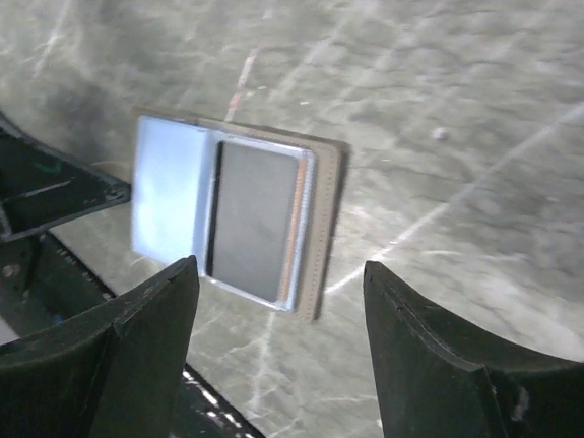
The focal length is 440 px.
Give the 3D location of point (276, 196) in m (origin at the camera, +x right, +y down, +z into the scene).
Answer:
(-0.009, -0.013, 0.248)

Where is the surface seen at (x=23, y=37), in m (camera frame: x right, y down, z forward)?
(-0.222, -0.151, 0.361)

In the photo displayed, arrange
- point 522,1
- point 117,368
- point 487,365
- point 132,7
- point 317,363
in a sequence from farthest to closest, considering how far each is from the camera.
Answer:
point 132,7 > point 317,363 > point 522,1 > point 117,368 > point 487,365

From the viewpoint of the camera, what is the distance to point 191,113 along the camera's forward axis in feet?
0.93

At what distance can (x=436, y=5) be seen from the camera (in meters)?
0.20

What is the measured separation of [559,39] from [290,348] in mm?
211

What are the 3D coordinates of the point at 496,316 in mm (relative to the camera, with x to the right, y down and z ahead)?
(97, 46, 208)

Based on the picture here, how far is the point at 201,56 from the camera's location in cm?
27.1

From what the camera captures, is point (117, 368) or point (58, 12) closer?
point (117, 368)

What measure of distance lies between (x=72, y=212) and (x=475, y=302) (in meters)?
0.25

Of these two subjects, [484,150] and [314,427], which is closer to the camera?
[484,150]

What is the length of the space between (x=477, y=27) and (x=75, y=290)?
358 mm

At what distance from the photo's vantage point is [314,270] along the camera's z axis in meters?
0.25

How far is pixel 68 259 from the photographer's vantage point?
1.240 feet

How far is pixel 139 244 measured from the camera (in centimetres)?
30.6

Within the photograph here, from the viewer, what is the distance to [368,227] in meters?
0.23

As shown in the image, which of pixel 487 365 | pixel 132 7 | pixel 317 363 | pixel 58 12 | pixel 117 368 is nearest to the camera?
pixel 487 365

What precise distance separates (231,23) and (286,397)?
0.758ft

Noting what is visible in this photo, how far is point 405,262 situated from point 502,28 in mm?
116

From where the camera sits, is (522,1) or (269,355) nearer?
(522,1)

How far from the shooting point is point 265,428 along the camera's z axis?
0.965ft

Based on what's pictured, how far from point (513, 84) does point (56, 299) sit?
15.47 inches

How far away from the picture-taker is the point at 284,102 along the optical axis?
24.6cm
